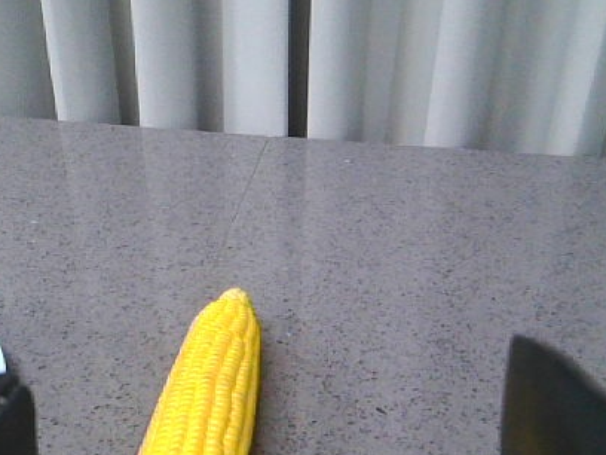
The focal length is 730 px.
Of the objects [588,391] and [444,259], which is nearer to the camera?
[588,391]

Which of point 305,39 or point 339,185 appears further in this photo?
point 305,39

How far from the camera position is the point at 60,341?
0.448 metres

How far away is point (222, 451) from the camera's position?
12.71 inches

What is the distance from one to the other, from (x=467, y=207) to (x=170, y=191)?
0.249 metres

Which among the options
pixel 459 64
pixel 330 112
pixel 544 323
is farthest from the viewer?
pixel 330 112

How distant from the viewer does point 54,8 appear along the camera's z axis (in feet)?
2.278

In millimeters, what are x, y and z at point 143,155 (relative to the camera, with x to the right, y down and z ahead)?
(-150, -68, 680)

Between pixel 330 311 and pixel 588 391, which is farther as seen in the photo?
pixel 330 311

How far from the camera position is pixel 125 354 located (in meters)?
0.440

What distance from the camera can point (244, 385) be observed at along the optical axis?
36.6 cm

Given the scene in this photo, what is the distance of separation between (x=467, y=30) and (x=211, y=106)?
26.4 centimetres

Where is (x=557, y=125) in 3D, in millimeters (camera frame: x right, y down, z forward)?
(238, -96, 704)

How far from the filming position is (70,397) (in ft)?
1.336

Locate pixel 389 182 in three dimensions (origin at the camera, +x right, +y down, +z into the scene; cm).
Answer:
(7.6, -4.0, 64.5)

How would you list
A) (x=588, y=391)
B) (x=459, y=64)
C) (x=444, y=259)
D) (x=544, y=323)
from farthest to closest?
(x=459, y=64) → (x=444, y=259) → (x=544, y=323) → (x=588, y=391)

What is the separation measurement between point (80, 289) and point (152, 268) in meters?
0.053

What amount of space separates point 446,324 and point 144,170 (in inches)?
12.41

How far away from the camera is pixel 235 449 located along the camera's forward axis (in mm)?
331

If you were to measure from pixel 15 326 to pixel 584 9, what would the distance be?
527 mm

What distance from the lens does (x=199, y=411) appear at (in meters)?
0.337

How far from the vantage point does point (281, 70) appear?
71.1 centimetres

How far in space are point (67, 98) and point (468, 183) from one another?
411mm
